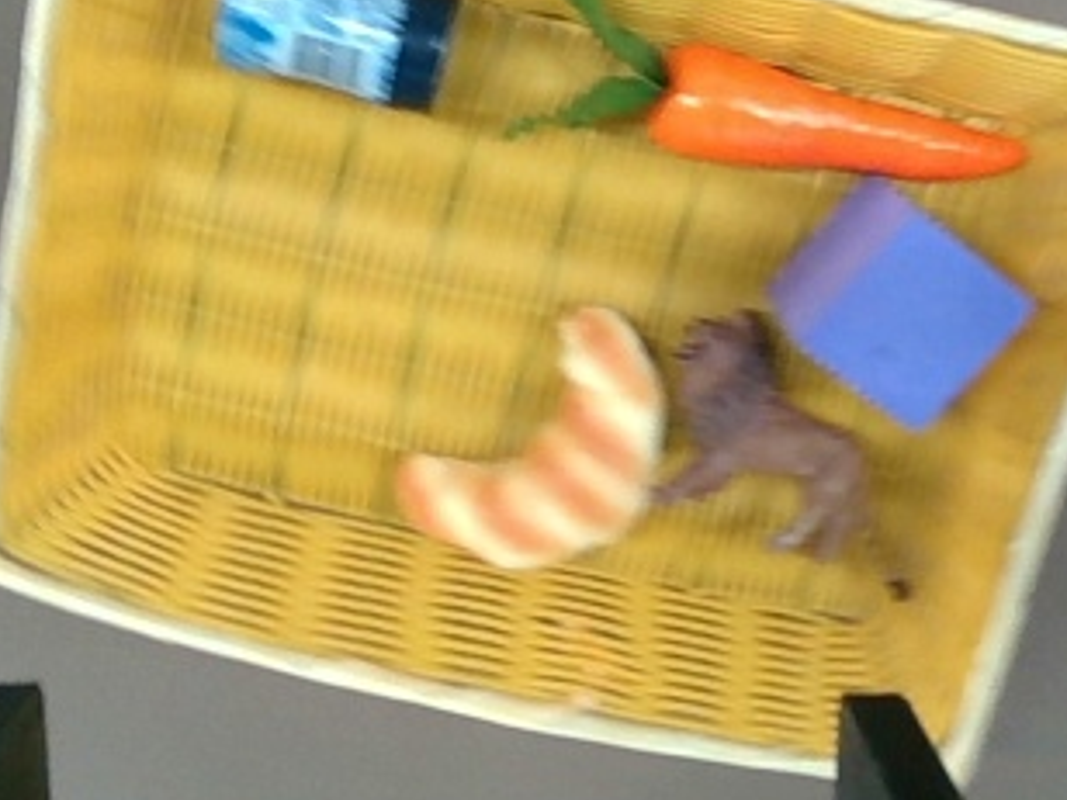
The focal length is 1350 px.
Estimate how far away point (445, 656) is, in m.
0.509
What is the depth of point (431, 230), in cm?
52.6
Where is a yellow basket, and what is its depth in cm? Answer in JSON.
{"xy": [271, 289], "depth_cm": 53.4}
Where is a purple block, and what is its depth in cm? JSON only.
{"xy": [888, 296], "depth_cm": 46.5}
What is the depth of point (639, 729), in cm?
50.1
